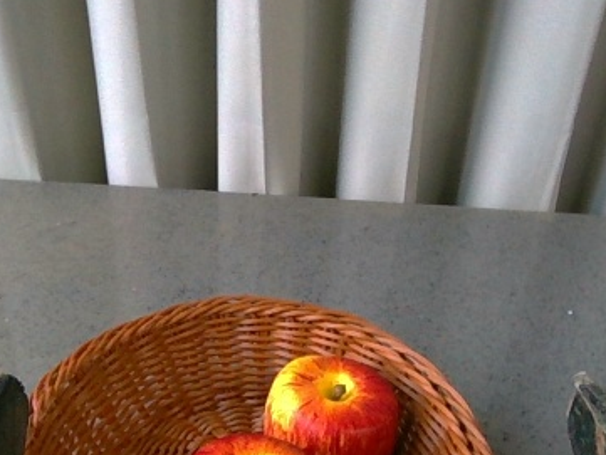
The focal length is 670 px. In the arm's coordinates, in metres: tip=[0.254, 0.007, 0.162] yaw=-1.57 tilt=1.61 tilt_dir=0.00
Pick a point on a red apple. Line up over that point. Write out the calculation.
Red apple: pixel (329, 405)
Where the gripper would land: below the image
Offset right in the image ≈ 0.045 m
Offset up in the image ≈ 0.184 m
Image right, in the arm's axes = (cos(yaw), sin(yaw)) = (cos(-1.57), sin(-1.57)) = (0.001, -1.000)
Image up, in the arm's axes = (-sin(yaw), cos(yaw)) = (1.000, 0.001)
Move = offset right × image right + offset up × image up = 0.045 × (0.001, -1.000) + 0.184 × (1.000, 0.001) = (0.184, -0.045) m
New position = tip + move = (0.254, 0.007) + (0.184, -0.045) = (0.438, -0.038) m
Distance to move = √(0.184² + (-0.045)²) = 0.189 m
Already lined up (within 0.02 m)? 0.189 ≥ 0.02, so no
